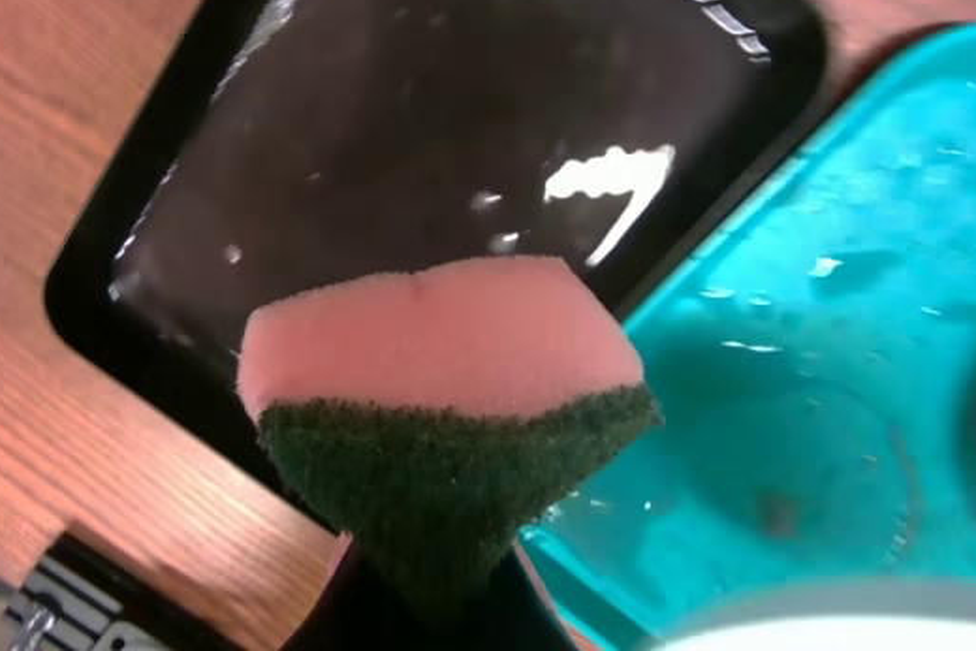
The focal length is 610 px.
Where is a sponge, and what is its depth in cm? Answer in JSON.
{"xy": [444, 390], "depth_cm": 6.8}
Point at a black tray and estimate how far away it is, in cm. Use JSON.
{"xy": [773, 23], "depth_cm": 22.3}
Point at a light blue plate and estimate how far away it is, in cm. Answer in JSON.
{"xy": [828, 337], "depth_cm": 26.0}
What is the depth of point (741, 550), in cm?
29.5
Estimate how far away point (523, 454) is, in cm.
6.7
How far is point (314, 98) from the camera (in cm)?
25.1
